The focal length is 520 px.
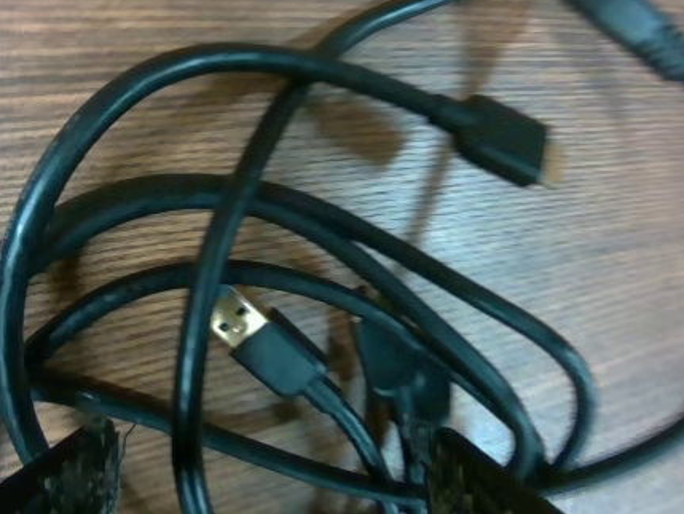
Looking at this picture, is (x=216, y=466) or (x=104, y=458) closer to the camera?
(x=104, y=458)

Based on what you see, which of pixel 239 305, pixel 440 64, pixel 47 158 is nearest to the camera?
pixel 47 158

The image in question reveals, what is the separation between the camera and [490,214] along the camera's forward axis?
6.36 inches

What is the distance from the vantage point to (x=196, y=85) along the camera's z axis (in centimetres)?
11.2

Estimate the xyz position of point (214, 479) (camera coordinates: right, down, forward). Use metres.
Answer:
(-0.033, 0.058, 0.131)

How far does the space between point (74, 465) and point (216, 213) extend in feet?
0.175

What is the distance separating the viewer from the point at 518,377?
0.594 feet

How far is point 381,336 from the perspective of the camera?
0.134m

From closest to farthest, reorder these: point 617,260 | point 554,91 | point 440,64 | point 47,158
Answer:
point 47,158 < point 440,64 < point 554,91 < point 617,260

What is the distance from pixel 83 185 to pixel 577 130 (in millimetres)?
149

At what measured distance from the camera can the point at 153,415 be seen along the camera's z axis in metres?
0.115

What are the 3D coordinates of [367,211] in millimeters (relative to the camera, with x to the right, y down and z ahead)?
(6, -12, 140)

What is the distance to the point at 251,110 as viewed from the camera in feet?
0.392

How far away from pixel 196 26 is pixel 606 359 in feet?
0.597

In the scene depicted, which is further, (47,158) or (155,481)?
(155,481)

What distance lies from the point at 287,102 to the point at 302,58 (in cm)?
1.1

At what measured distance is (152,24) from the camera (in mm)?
106

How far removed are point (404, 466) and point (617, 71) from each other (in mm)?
142

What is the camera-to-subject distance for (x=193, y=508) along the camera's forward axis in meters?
0.105

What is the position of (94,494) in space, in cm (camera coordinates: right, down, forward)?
(-4.1, 3.9, 8.0)

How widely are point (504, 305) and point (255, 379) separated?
72 mm

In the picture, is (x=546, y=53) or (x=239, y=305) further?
(x=546, y=53)

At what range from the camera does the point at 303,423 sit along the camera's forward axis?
14.2 cm
